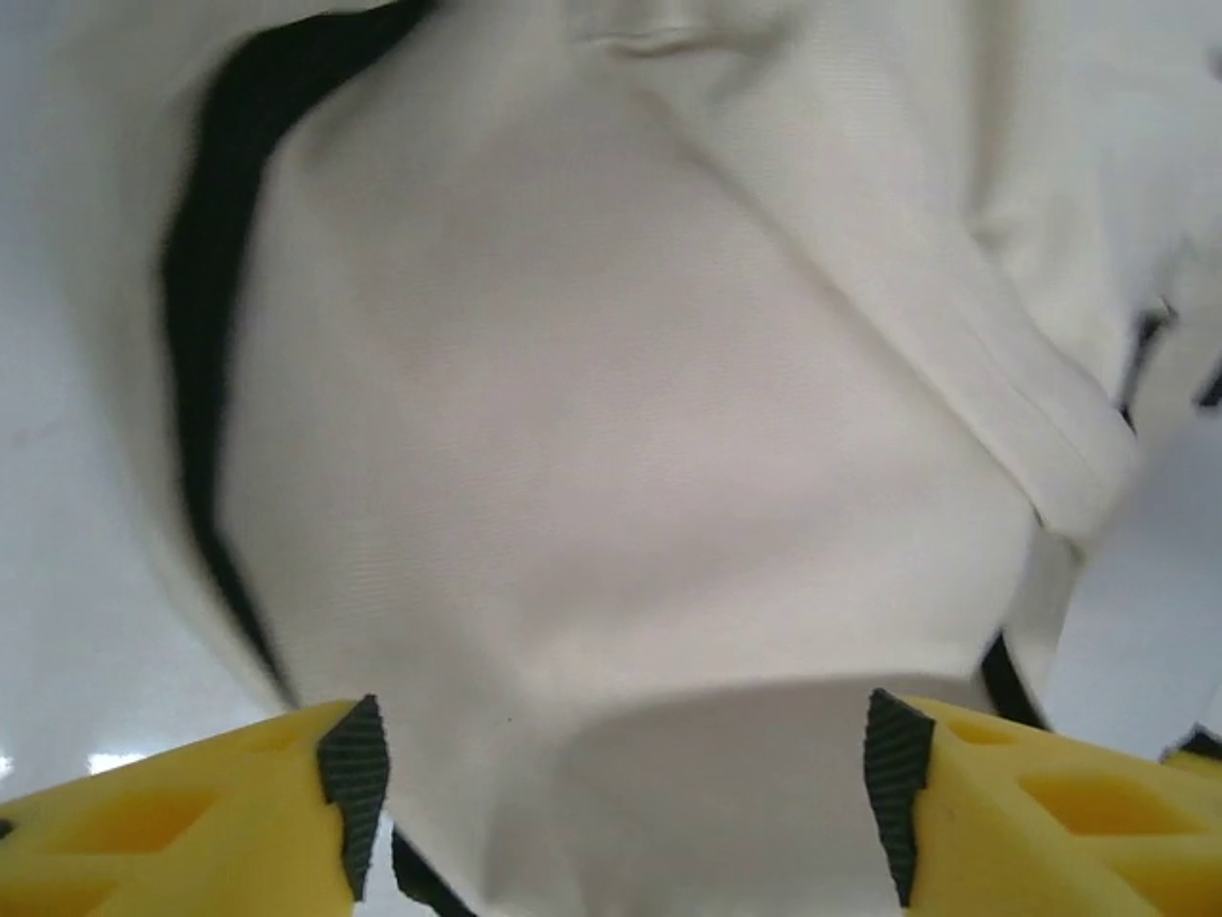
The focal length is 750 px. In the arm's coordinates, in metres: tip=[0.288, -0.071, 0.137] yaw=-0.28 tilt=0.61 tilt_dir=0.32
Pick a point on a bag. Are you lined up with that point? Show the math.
Bag: at (617, 386)
Going straight down, the gripper lands at: (418, 567)
Offset right in the picture: about 0.048 m
Offset up in the picture: about 0.041 m
Picture right, in the arm's axes = (cos(yaw), sin(yaw)) = (cos(-0.28), sin(-0.28)) = (0.961, -0.276)
Picture up, in the arm's axes = (-sin(yaw), cos(yaw)) = (0.276, 0.961)
Move = offset right * picture right + offset up * picture up = 0.048 * (0.961, -0.276) + 0.041 * (0.276, 0.961) = (0.057, 0.026) m
Goal = tip + move = (0.288, -0.071) + (0.057, 0.026) = (0.345, -0.045) m
Distance to move = sqrt(0.057^2 + 0.026^2) = 0.063 m
Lined up (within 0.02 m)? 0.063 >= 0.02, so no
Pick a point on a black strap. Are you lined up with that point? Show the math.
Black strap: at (270, 85)
Going straight down, the gripper lands at: (418, 567)
Offset right in the picture: about -0.025 m
Offset up in the picture: about 0.108 m
Picture right, in the arm's axes = (cos(yaw), sin(yaw)) = (cos(-0.28), sin(-0.28)) = (0.961, -0.276)
Picture up, in the arm's axes = (-sin(yaw), cos(yaw)) = (0.276, 0.961)
Move = offset right * picture right + offset up * picture up = -0.025 * (0.961, -0.276) + 0.108 * (0.276, 0.961) = (0.006, 0.111) m
Goal = tip + move = (0.288, -0.071) + (0.006, 0.111) = (0.294, 0.040) m
Distance to move = sqrt(0.006^2 + 0.111^2) = 0.111 m
Lined up (within 0.02 m)? 0.111 >= 0.02, so no
